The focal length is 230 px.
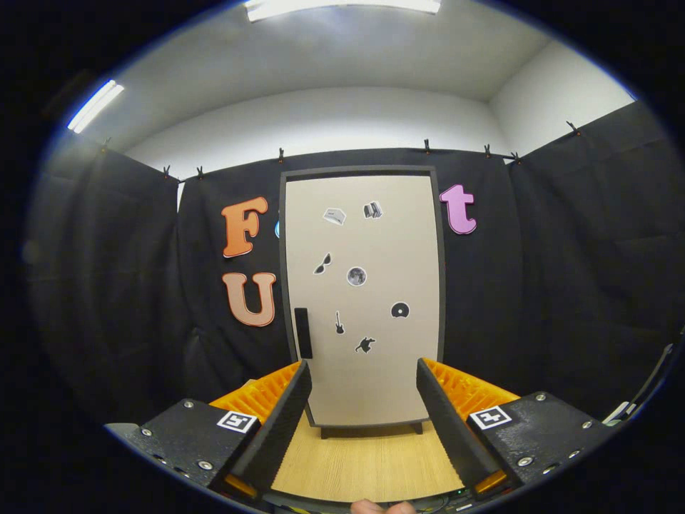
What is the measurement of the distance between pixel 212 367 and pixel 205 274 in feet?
1.889

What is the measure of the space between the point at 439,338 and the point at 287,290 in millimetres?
385

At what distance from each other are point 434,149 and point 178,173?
161.4 cm

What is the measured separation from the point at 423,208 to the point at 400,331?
337mm

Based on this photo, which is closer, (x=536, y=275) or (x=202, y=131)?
(x=536, y=275)

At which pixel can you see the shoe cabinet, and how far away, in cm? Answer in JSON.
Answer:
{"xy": [364, 300], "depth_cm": 51.4}

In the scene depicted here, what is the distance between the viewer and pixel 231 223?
1100 millimetres

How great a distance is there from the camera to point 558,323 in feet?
2.402

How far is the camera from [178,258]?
1.045 metres

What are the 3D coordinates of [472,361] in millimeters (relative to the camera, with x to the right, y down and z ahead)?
(682, 638, 985)

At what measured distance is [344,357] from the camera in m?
0.513

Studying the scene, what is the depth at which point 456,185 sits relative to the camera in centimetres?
106.0

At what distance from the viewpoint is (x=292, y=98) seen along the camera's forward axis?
130.7 centimetres

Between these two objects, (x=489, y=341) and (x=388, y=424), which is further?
(x=489, y=341)

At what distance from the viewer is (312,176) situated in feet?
1.765

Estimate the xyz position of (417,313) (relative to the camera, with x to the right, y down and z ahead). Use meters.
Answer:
(0.170, 0.147, 0.502)

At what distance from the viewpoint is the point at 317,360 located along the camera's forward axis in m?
0.517

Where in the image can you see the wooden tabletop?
[365, 464]

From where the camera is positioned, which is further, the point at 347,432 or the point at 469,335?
the point at 469,335
